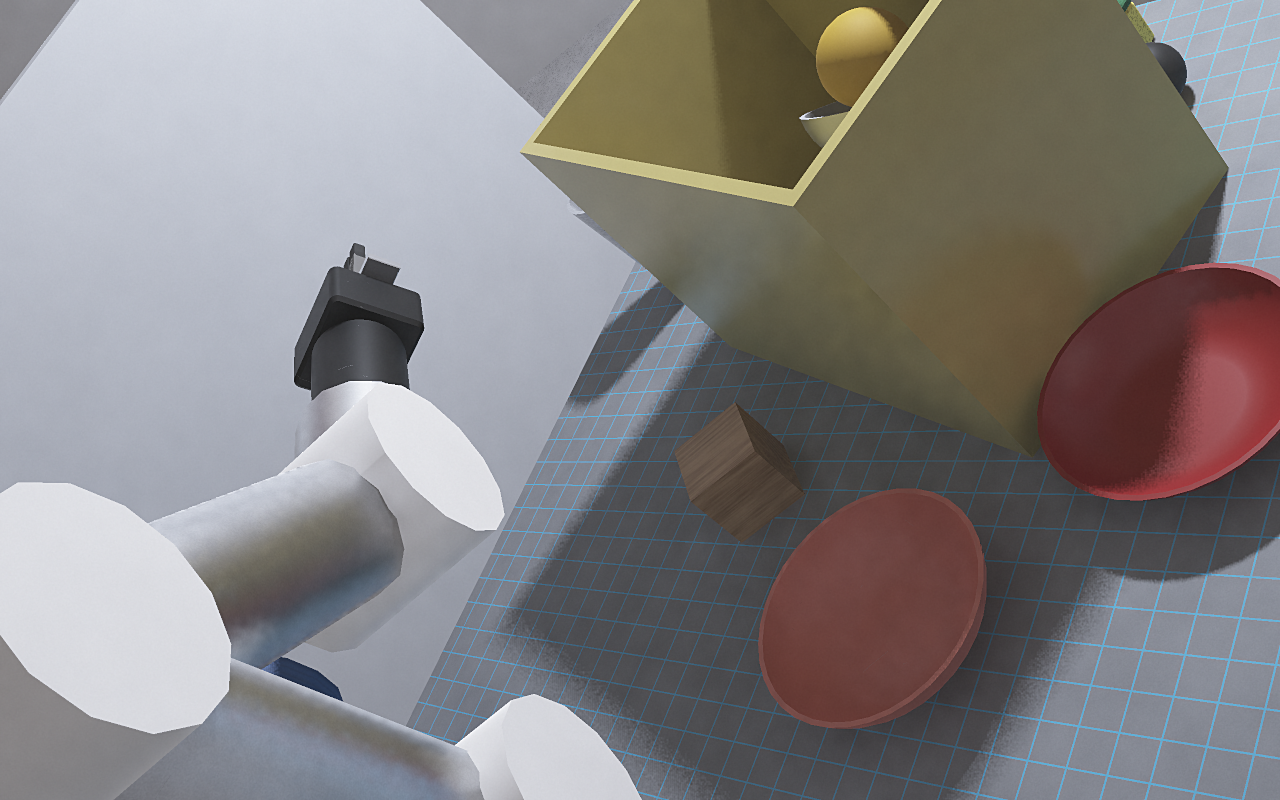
I'm trying to figure out if the block at pixel (738, 473) or the bowl at pixel (1167, 384) is closer to the camera. Which?
=> The bowl
the depth at the spot at pixel (1136, 429)?
=> About 0.712 m
distance the spot at pixel (730, 197) and the block at pixel (738, 473)
=> About 0.213 m
Compute the norm of the vector from the bowl at pixel (1167, 384) to the ball at pixel (856, 50).
=> About 0.245 m
Estimate depth: the ball at pixel (856, 50).
=> About 0.769 m
Can you tell how far the spot at pixel (730, 197) is from the camera?
=> About 0.686 m
Which has the larger distance to the camera, the spot at pixel (252, 653) or the spot at pixel (641, 746)?
=> The spot at pixel (641, 746)
